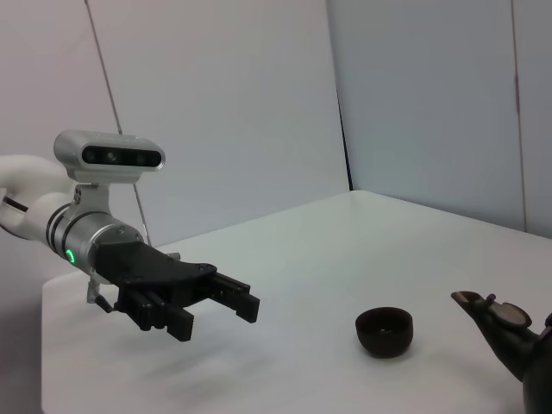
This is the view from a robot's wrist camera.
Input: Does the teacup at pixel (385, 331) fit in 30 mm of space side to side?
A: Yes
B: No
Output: B
